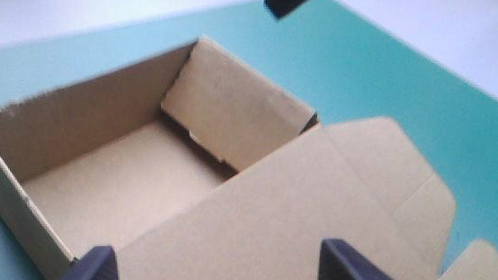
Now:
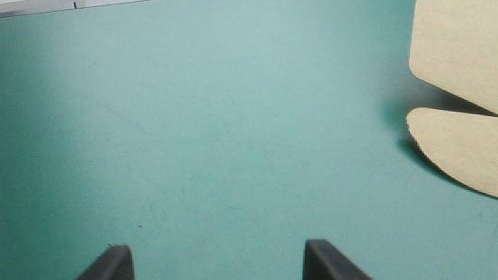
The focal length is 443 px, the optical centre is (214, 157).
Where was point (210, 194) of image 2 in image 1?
out of view
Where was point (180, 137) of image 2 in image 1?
hidden
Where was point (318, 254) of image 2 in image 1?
on the gripper
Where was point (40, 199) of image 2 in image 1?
out of view
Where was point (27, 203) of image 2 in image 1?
out of view
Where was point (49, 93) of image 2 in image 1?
out of view
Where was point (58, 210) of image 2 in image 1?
out of view
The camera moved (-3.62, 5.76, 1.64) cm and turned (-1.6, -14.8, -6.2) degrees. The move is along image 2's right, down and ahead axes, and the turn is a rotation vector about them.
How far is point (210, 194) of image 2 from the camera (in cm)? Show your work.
In image 1: out of view, so can't triangulate
Estimated depth ≈ 39.6 cm
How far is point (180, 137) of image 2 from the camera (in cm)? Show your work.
In image 1: hidden, so can't triangulate
Estimated depth ≈ 45.2 cm
